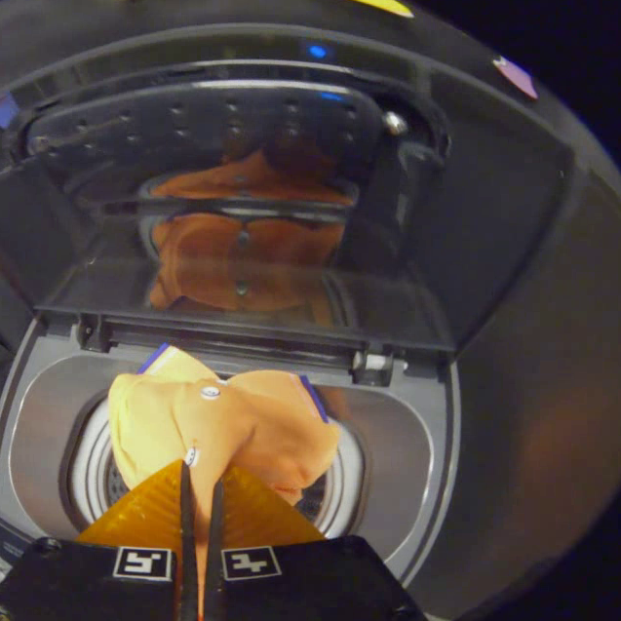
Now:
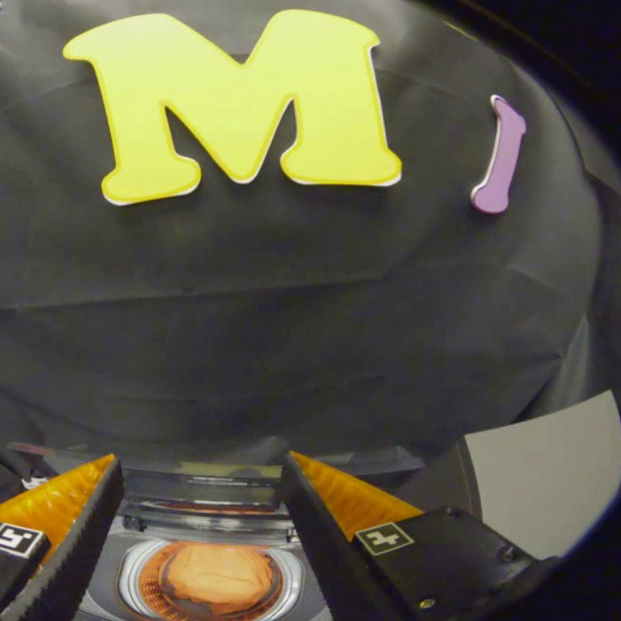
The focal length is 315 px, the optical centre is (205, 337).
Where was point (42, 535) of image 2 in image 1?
on the gripper
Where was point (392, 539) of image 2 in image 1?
on the gripper
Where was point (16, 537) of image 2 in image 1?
on the gripper
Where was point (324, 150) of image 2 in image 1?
out of view
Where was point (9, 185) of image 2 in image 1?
out of view
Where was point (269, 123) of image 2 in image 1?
out of view
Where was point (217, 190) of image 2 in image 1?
out of view
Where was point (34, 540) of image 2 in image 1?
on the gripper
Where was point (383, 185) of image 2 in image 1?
out of view
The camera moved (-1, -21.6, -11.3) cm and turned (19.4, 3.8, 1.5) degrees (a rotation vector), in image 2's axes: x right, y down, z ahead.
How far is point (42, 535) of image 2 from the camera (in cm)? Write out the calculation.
Same point in image 1: it moves with the camera, so can't triangulate
Depth ≈ 6.5 cm
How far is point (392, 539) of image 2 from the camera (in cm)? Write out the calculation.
Same point in image 1: it moves with the camera, so can't triangulate
Depth ≈ 5.9 cm
